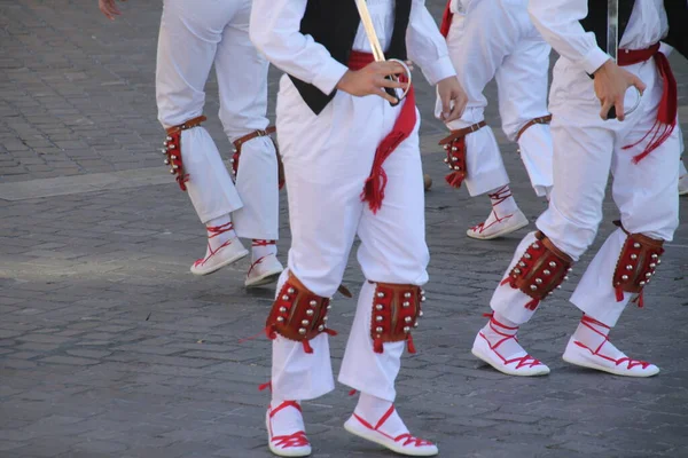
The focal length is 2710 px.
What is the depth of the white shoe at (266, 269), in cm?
1270.3
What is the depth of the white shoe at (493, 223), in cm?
1475.8
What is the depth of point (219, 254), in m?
12.891
